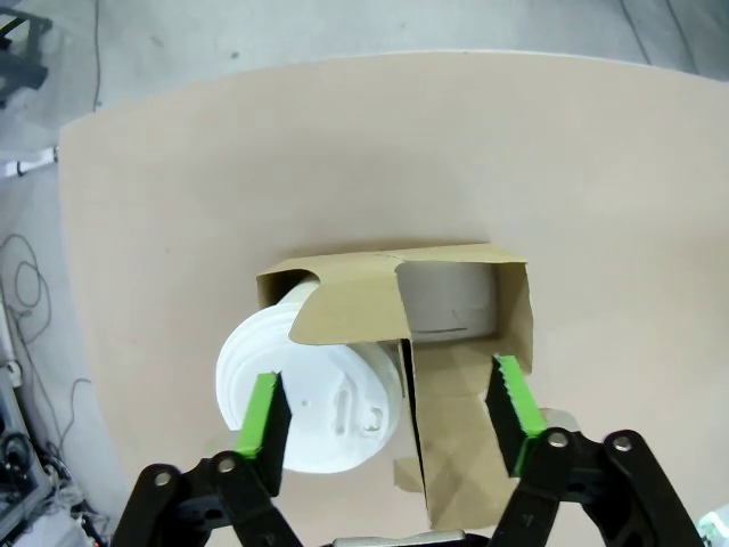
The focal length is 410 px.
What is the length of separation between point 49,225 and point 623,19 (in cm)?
237.2

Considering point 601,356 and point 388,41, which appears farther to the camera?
point 388,41

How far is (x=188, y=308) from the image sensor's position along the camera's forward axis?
360 mm

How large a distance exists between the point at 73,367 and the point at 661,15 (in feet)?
9.19

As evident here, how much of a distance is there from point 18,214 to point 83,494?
4.522 ft

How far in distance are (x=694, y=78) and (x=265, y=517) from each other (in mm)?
523

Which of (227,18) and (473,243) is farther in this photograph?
(227,18)

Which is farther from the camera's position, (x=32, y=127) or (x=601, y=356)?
(x=32, y=127)

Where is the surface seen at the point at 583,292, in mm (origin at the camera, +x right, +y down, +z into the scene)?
(202, 12, 345)

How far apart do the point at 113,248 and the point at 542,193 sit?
407 mm

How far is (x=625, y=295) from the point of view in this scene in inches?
13.53

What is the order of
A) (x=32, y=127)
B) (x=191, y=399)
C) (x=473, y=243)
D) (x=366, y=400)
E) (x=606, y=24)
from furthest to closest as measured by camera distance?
1. (x=32, y=127)
2. (x=606, y=24)
3. (x=191, y=399)
4. (x=473, y=243)
5. (x=366, y=400)

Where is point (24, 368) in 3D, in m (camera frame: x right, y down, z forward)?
(-1.601, 0.419, 1.443)

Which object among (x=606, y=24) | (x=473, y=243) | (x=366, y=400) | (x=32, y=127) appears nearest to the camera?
(x=366, y=400)

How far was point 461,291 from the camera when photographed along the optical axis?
13.73 inches

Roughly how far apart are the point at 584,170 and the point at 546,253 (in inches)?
3.41

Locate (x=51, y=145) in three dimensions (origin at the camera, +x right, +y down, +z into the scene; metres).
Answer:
(-1.263, -0.543, 1.268)

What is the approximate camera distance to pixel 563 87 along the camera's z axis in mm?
320

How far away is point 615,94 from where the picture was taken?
0.32m

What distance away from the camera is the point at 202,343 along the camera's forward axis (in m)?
0.36

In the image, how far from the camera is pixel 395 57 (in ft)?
1.06

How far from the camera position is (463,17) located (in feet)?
3.68

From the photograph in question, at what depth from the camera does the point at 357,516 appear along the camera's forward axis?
38.4cm
